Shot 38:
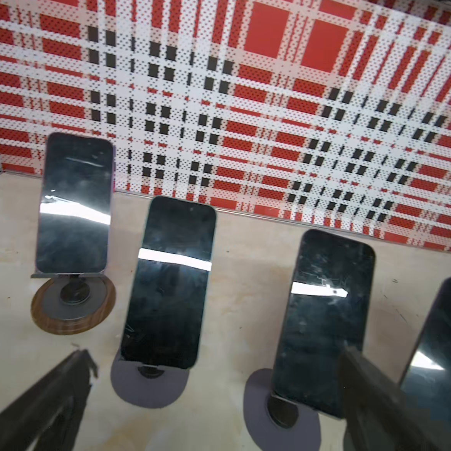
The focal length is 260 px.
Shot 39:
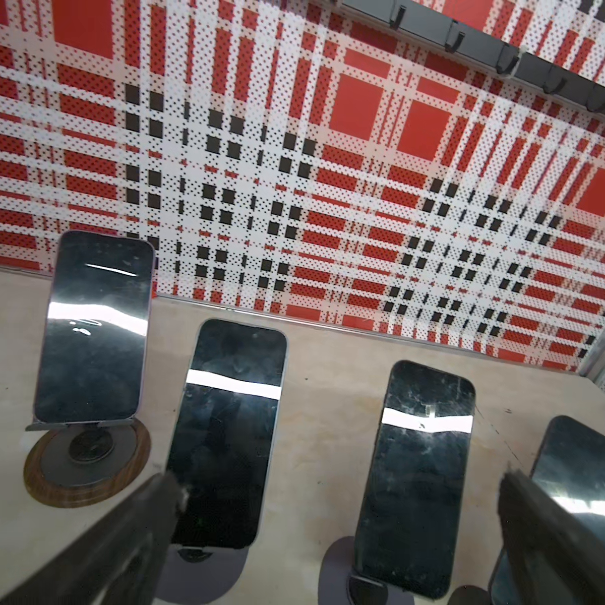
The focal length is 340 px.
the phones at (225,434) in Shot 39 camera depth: 24.7 cm
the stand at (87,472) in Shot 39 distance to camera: 29.2 cm
